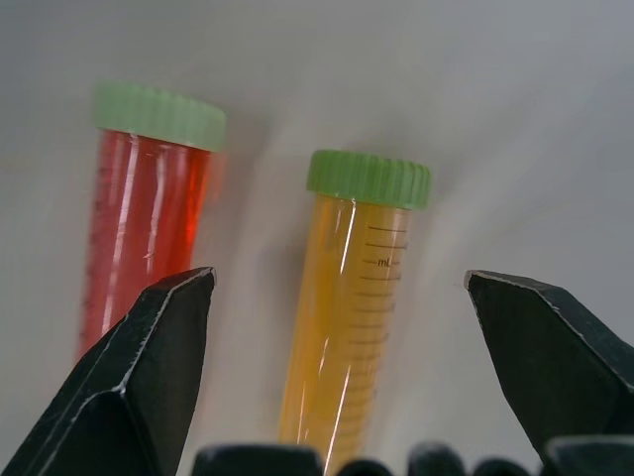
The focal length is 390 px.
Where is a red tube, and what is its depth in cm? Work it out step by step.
Location: (143, 227)
Opposite edges: (91, 218), (197, 224)
Apparent size = √((197 - 91)² + (224 - 218)²) = 106 px
True size ≈ 3.0 cm
Depth = focal length × true size / apparent size = 390 × 3.0 / 106 = 11.0 cm
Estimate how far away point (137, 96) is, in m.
0.10
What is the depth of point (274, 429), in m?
0.14
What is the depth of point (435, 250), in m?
0.14
